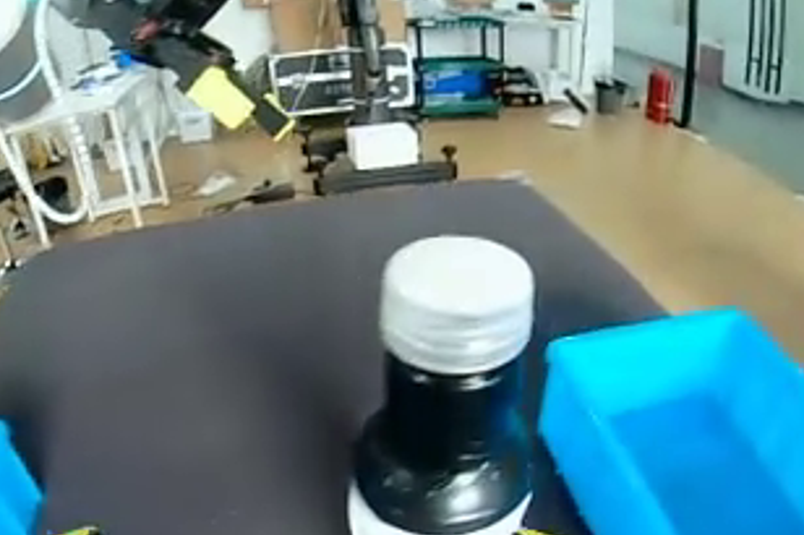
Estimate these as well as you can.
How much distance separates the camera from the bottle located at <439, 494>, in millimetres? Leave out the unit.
159
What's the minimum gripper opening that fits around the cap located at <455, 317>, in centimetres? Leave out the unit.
3.8
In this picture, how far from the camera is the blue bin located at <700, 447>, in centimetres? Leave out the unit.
31.1
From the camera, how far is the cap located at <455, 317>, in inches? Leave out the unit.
5.2
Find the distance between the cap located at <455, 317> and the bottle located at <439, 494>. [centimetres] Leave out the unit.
5.9
